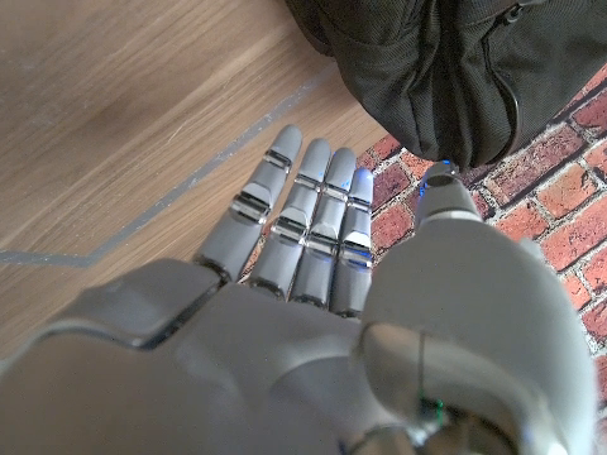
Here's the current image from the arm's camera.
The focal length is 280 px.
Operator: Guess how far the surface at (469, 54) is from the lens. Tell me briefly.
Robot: The camera is 18.1 centimeters from the surface at (469, 54).
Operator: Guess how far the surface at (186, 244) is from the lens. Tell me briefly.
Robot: The camera is 47.0 centimeters from the surface at (186, 244).
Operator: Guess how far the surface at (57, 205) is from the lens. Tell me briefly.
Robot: The camera is 28.2 centimeters from the surface at (57, 205).
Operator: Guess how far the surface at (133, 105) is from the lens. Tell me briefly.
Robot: The camera is 24.4 centimeters from the surface at (133, 105).
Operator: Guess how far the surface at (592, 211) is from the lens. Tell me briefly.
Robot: The camera is 43.9 centimeters from the surface at (592, 211).
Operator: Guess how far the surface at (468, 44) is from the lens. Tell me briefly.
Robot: The camera is 17.4 centimeters from the surface at (468, 44).
